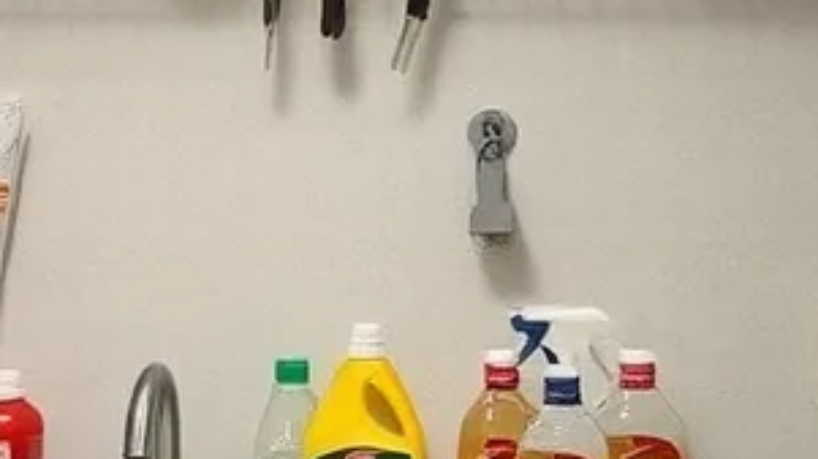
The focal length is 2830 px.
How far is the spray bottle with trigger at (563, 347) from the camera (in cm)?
291.8
